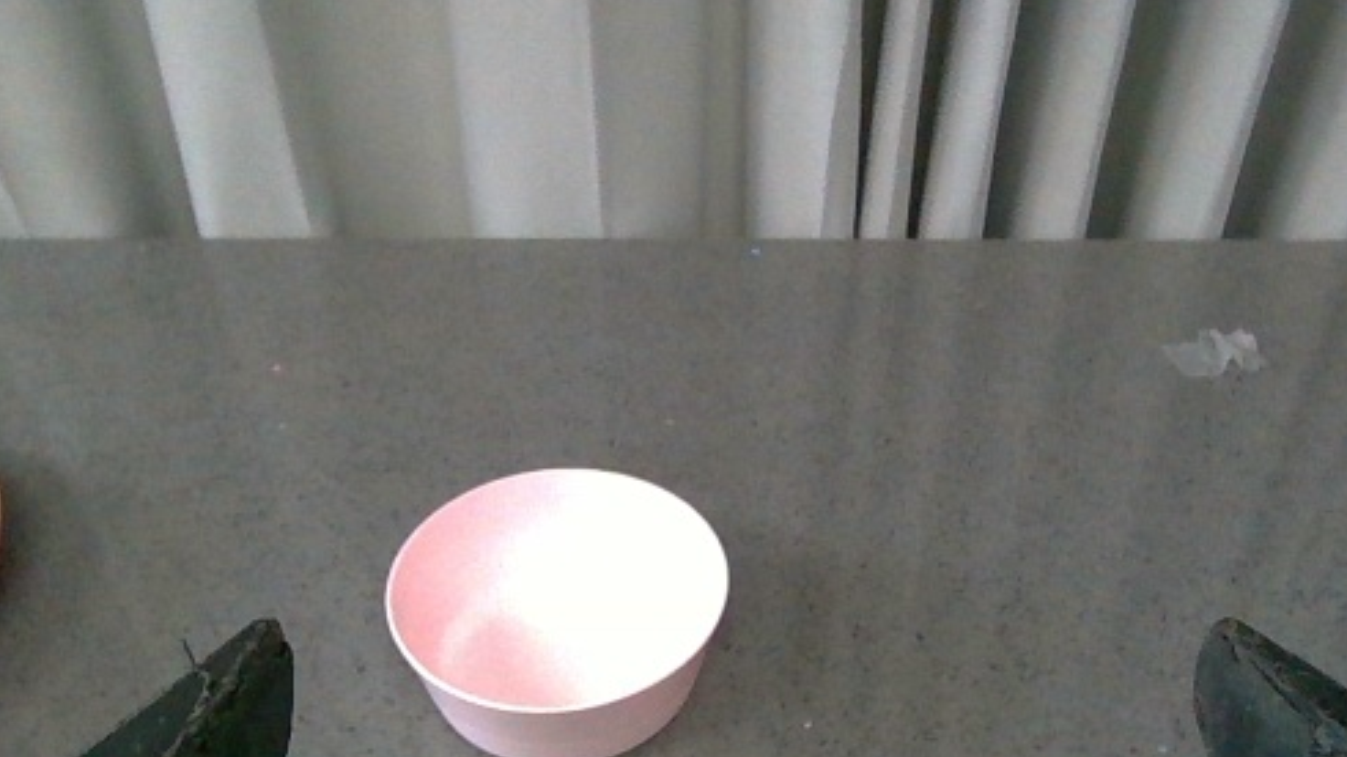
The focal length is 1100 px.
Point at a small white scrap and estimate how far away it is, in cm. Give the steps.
Position in the image: (1216, 355)
Edges: (1164, 353), (1260, 353)
Span in pixels = 1260 - 1164 = 96 px
Physical span ≈ 5.2 cm
Distance = focal length * physical span / span in pixels = 1100 * 5.2 / 96 = 59.6 cm
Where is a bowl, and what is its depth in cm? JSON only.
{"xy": [558, 613], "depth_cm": 43.2}
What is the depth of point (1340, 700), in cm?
8.5
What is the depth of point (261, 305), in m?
0.641
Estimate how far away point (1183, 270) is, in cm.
68.4
